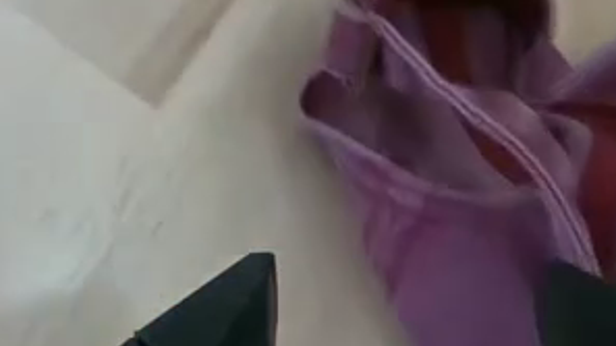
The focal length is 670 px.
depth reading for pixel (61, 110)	0.151 meters
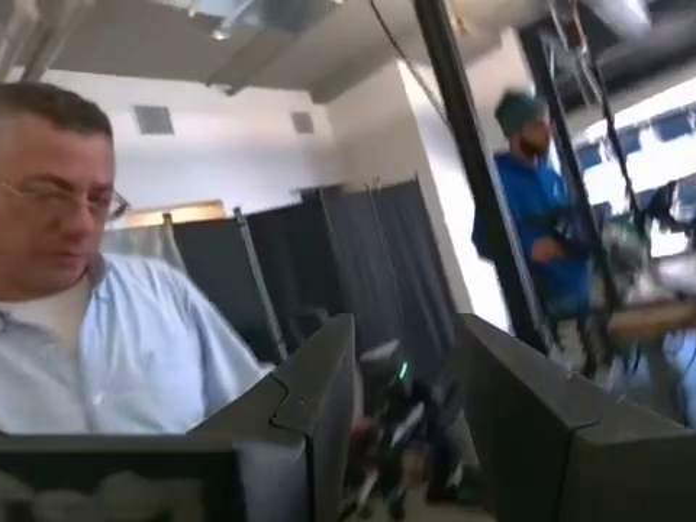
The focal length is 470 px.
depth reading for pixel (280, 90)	4.101 meters
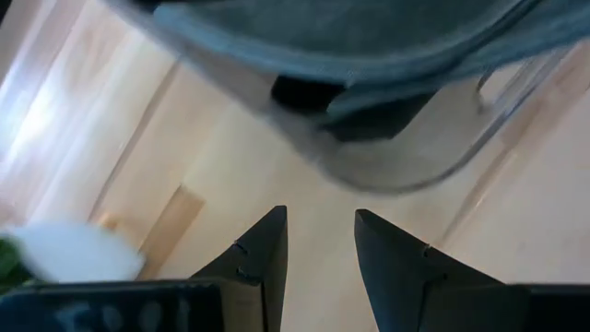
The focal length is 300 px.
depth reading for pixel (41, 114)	0.225 meters
